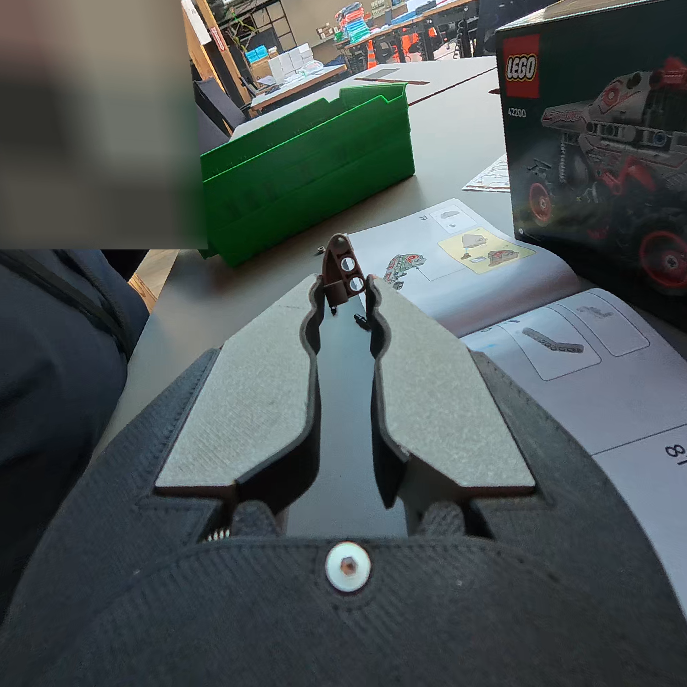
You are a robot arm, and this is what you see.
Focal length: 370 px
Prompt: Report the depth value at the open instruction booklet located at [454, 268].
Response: The camera's distance to the open instruction booklet located at [454, 268] comes out to 0.267 m.

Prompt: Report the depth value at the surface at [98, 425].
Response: The camera's distance to the surface at [98, 425] comes out to 0.297 m.

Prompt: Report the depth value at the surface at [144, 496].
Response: The camera's distance to the surface at [144, 496] comes out to 0.065 m.

